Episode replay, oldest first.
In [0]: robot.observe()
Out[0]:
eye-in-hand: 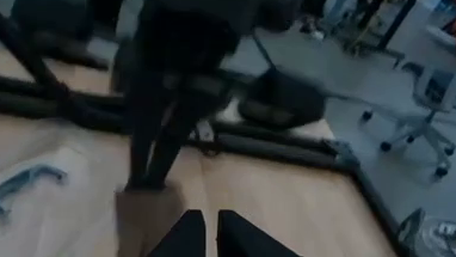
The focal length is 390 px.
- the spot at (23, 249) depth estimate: 37.5 cm
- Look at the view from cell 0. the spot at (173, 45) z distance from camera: 22.0 cm
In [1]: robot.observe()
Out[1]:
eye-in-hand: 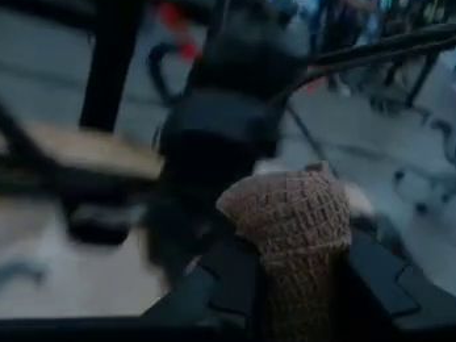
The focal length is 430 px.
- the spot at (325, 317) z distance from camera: 8.2 cm
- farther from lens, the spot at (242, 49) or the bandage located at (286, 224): the spot at (242, 49)
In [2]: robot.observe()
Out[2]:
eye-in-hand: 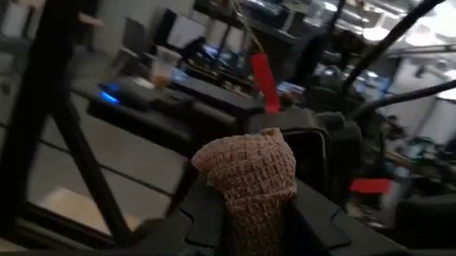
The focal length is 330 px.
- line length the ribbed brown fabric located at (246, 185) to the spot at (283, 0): 526.2 cm
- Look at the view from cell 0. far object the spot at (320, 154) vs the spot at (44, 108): the spot at (320, 154)
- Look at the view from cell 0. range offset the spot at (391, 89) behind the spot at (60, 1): 357.1 cm
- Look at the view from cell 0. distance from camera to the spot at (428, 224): 221.0 cm
